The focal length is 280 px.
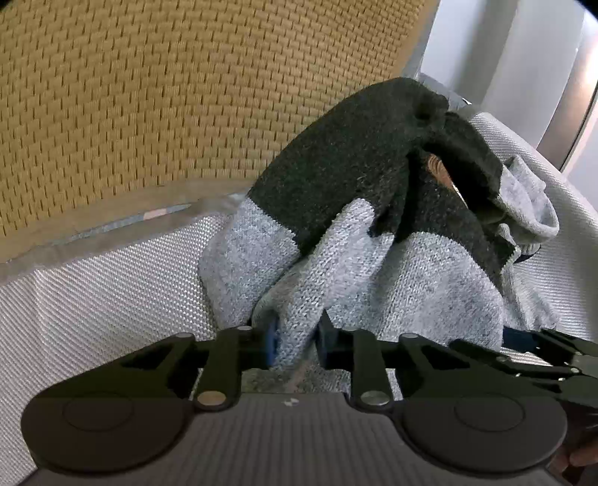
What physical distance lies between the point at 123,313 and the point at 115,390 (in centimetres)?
17.9

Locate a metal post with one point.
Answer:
(572,93)

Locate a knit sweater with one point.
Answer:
(392,269)

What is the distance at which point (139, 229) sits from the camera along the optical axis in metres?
0.25

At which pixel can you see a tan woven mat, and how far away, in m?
(149, 93), 0.201 m

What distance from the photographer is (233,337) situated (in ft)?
0.31

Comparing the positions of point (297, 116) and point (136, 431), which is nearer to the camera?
point (136, 431)

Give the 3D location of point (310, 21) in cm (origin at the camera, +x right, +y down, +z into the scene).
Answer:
(0.9, -25.9, 23.0)

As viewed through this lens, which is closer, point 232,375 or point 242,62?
point 232,375

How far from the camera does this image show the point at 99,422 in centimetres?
4.2

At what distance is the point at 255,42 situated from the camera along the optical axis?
0.719ft

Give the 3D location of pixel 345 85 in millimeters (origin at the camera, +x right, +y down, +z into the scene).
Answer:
(56, -220, 313)

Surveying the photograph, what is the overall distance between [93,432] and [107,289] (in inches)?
8.41

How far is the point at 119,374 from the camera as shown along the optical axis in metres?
0.06

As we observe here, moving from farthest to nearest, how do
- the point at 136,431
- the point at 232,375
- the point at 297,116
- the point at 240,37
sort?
1. the point at 297,116
2. the point at 240,37
3. the point at 232,375
4. the point at 136,431

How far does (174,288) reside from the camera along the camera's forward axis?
0.750 feet

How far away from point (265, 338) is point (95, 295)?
0.20 m

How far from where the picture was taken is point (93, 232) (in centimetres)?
23.3

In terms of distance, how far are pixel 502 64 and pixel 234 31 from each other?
0.72m

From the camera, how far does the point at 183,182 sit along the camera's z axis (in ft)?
0.90
